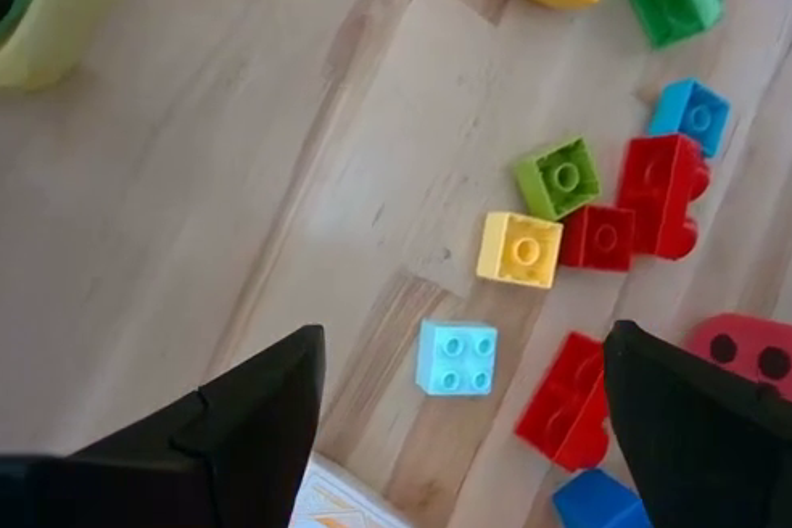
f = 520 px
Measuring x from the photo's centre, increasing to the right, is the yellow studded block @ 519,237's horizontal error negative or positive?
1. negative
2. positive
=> 2.
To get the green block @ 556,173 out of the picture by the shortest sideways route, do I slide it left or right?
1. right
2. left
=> 1.
